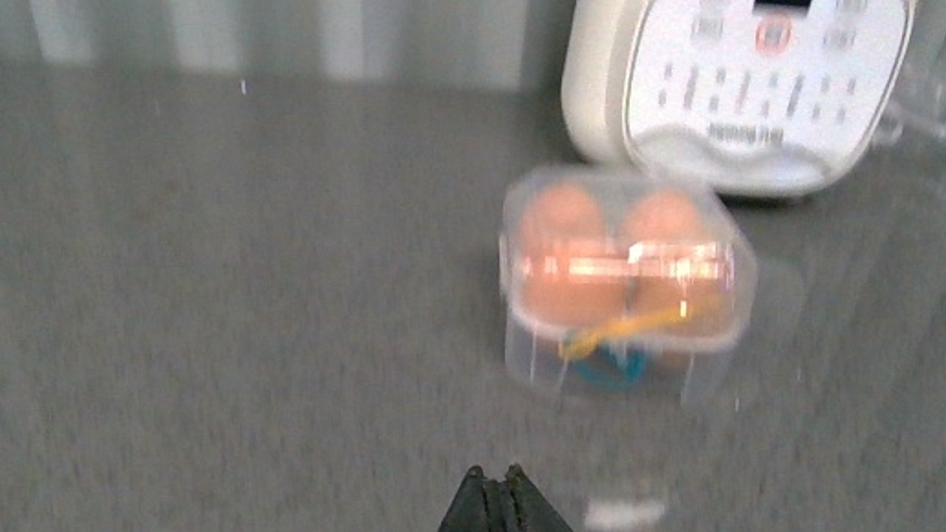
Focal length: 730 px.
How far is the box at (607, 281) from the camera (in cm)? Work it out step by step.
True span ≈ 10.4 cm
Edge pixels: (501, 274), (756, 291)
Span in pixels = √((756 − 501)² + (291 − 274)²) = 256 px
Depth = focal length × true span / span in pixels = 730 × 10.4 / 256 = 29.7 cm
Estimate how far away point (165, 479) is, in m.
0.256
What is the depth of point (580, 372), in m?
0.300
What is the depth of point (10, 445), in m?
0.268
